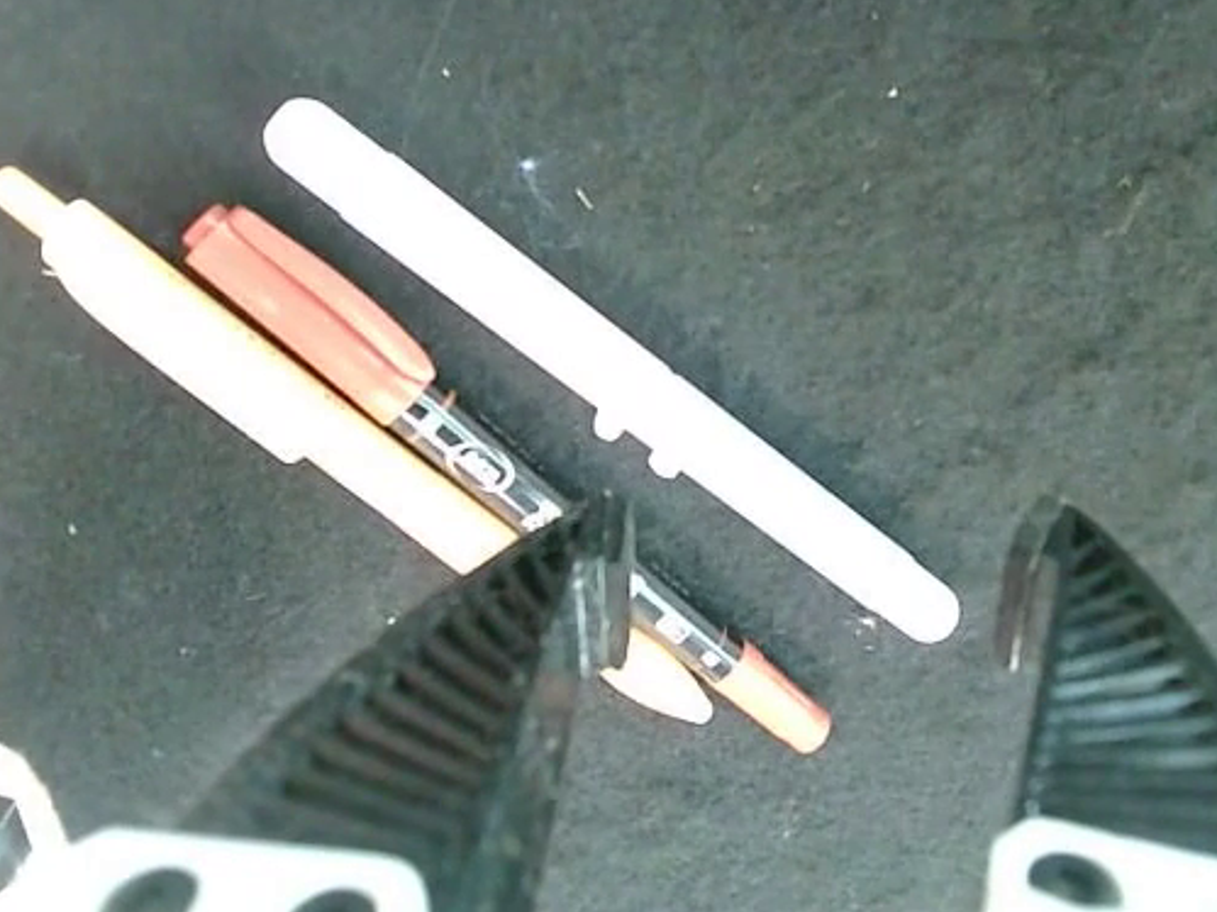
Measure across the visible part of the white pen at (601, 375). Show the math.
Physical size ~ 15.1 cm
Endpoints: (272, 120), (938, 637)
Size in pixels = sqrt((938 - 272)**2 + (637 - 120)**2) = 843 px
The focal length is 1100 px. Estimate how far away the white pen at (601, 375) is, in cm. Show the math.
Distance from the camera = focal length * physical size / size in pixels = 1100 * 15.1 / 843 = 19.7 cm
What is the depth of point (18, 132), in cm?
16.4
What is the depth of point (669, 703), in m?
0.21
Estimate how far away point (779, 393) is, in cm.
19.5
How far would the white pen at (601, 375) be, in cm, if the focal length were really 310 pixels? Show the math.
Distance from the camera = focal length * physical size / size in pixels = 310 * 15.1 / 843 = 5.6 cm
